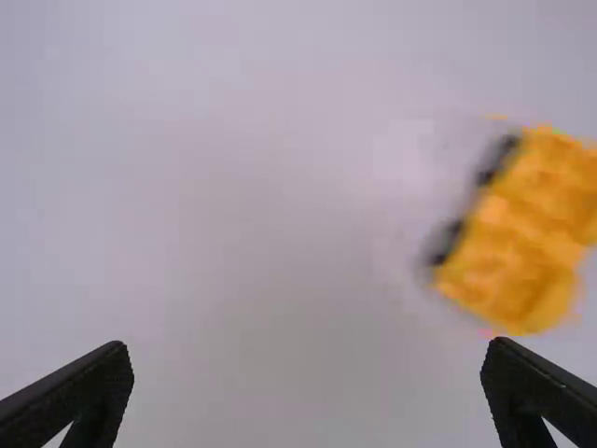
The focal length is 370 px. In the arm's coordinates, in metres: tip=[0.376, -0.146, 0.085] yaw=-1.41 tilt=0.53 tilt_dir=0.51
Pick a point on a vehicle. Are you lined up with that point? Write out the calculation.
Vehicle: at (513, 247)
Where the gripper would land: (347, 295)
Gap right in the image: about 0.081 m
Gap up in the image: about 0.026 m
Image right, in the arm's axes = (cos(yaw), sin(yaw)) = (cos(-1.41), sin(-1.41)) = (0.160, -0.987)
Image up, in the arm's axes = (-sin(yaw), cos(yaw)) = (0.987, 0.160)
Move = gap right * image right + gap up * image up = 0.081 * (0.160, -0.987) + 0.026 * (0.987, 0.160) = (0.039, -0.076) m
Target = tip + move = (0.376, -0.146) + (0.039, -0.076) = (0.415, -0.222) m
Length of the move = sqrt(0.039^2 + (-0.076)^2) = 0.085 m
Lined up (within 0.02 m)? 0.085 >= 0.02, so no
